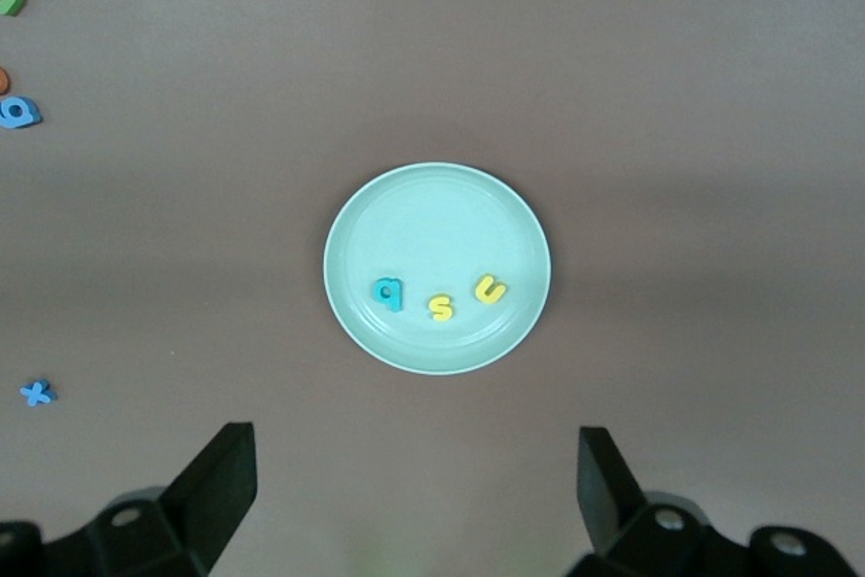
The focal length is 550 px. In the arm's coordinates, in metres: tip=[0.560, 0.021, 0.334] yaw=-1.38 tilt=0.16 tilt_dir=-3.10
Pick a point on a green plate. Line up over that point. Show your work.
Green plate: pixel (425, 223)
Going straight down, the gripper lands at: (450, 203)
Error right in the picture ≈ -0.022 m
Error up in the picture ≈ -0.018 m
Picture right, in the arm's axes = (cos(yaw), sin(yaw)) = (cos(-1.38), sin(-1.38)) = (0.190, -0.982)
Picture up, in the arm's axes = (-sin(yaw), cos(yaw)) = (0.982, 0.190)
Move = error right × picture right + error up × picture up = -0.022 × (0.190, -0.982) + (-0.018) × (0.982, 0.190) = (-0.022, 0.018) m
Goal = tip + move = (0.560, 0.021) + (-0.022, 0.018) = (0.538, 0.039) m
Length of the move = √((-0.022)² + 0.018²) = 0.028 m
Lined up before the move (within 0.02 m)? 0.028 ≥ 0.02, so no
